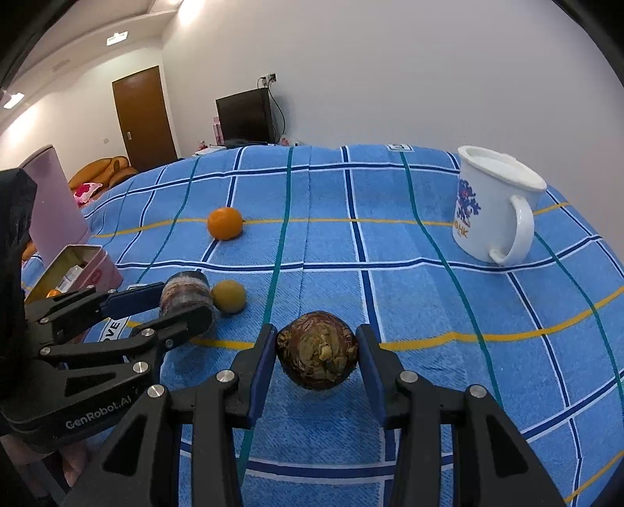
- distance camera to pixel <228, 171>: 305 millimetres
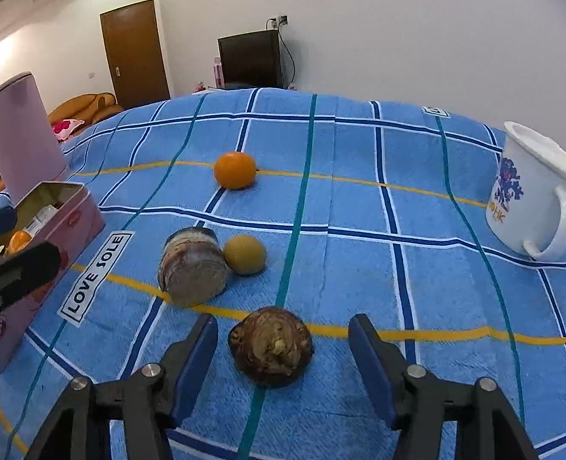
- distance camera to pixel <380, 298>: 147 millimetres
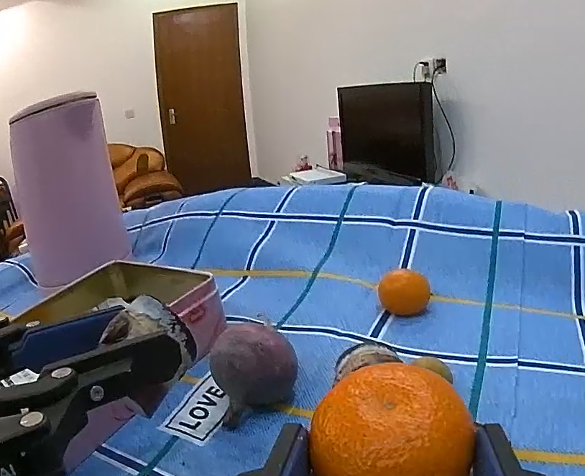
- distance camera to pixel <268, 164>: 4303 millimetres
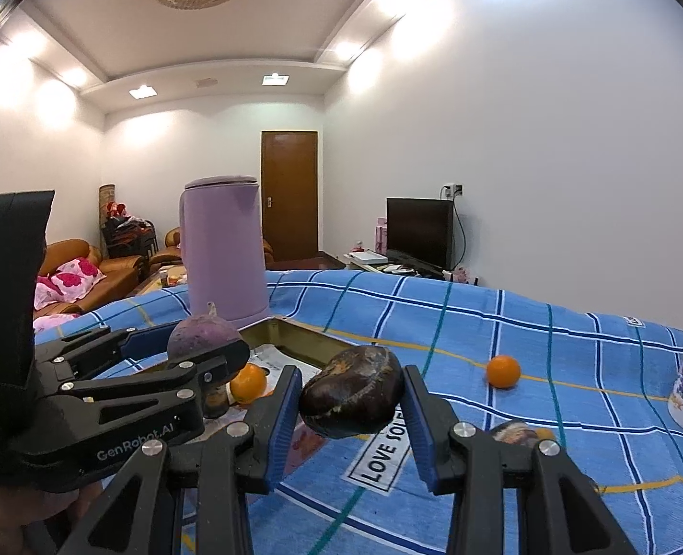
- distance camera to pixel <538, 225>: 1222 millimetres
